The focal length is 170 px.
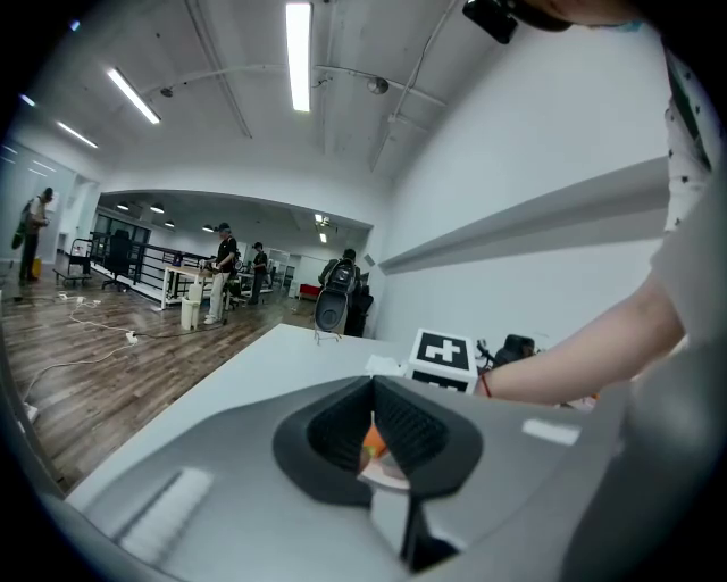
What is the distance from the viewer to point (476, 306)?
0.88m

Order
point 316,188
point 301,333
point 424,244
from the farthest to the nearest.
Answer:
point 316,188, point 424,244, point 301,333

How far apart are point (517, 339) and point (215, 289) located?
3108mm

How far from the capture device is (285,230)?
13.806 feet

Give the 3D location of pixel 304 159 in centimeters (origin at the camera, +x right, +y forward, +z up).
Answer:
(-100.9, 230.4, 211.6)

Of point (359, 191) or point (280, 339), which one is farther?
point (359, 191)

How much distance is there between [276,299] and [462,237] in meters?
4.66

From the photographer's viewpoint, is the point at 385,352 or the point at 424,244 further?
the point at 424,244

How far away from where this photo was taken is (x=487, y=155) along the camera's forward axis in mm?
720

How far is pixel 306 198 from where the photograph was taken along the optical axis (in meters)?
2.36

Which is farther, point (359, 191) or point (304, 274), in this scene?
point (304, 274)

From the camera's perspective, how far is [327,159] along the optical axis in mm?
2393

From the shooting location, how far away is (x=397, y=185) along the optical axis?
2.37m

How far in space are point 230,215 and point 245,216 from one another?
515 millimetres

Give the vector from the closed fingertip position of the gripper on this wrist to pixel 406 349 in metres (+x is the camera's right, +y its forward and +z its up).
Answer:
(0.194, 0.743, -0.256)

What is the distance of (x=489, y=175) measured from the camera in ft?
2.35

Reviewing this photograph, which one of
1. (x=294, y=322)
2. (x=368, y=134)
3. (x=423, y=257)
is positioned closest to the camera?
(x=423, y=257)

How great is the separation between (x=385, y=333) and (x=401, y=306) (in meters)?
0.44

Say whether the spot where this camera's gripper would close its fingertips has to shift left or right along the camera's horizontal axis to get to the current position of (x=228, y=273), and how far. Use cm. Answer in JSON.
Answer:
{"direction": "left", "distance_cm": 210.0}

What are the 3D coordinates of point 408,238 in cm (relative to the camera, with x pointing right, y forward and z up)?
(40.5, 162.6, 51.1)

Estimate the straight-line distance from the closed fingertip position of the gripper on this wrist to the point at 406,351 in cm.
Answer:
77.9

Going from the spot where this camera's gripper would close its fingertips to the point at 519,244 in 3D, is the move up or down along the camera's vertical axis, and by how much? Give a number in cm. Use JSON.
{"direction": "up", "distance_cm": 27.6}

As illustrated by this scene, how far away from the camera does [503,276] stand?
2.424 ft

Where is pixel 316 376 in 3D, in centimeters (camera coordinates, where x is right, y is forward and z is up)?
(-14.3, 44.4, -24.5)

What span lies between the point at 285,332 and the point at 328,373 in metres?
0.34

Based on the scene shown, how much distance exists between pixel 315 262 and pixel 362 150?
9.661ft

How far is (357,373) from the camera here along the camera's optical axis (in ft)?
1.69
